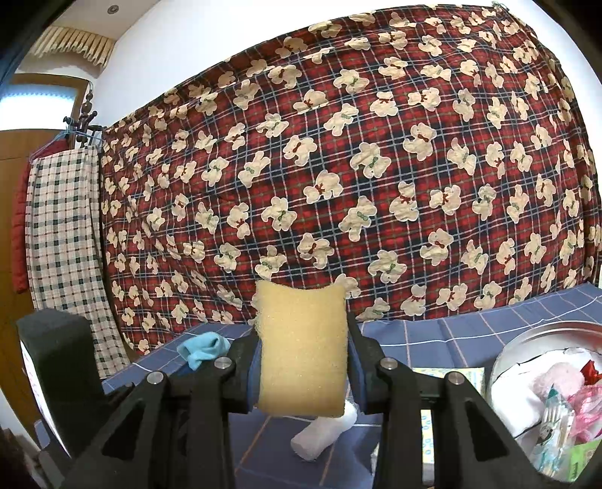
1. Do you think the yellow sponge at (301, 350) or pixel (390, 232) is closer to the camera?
The yellow sponge at (301, 350)
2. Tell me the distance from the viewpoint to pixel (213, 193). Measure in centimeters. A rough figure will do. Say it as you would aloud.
Forty-nine centimetres
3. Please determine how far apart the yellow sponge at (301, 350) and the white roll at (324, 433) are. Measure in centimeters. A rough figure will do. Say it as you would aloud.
Seventeen centimetres
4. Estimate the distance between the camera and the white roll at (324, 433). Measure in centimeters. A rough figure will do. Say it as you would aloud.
Eighteen centimetres
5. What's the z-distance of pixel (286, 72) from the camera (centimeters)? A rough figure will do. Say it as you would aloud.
Thirty-nine centimetres
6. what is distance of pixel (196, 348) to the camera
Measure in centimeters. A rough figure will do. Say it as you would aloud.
Seventeen centimetres
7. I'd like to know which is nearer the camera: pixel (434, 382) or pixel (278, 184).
Pixel (434, 382)
